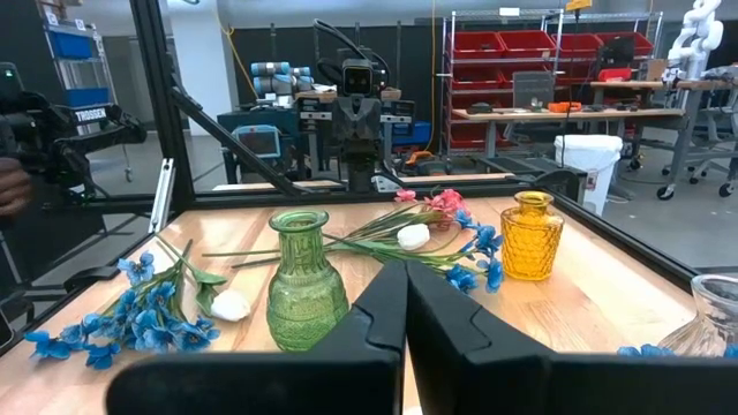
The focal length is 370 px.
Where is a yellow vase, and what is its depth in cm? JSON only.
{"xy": [532, 225], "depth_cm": 43.3}
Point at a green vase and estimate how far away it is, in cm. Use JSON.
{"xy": [308, 303], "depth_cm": 31.0}
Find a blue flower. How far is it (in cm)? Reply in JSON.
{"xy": [140, 270], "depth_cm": 34.4}
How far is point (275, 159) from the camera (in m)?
2.80
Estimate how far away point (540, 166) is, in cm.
232.4
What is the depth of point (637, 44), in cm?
410.4
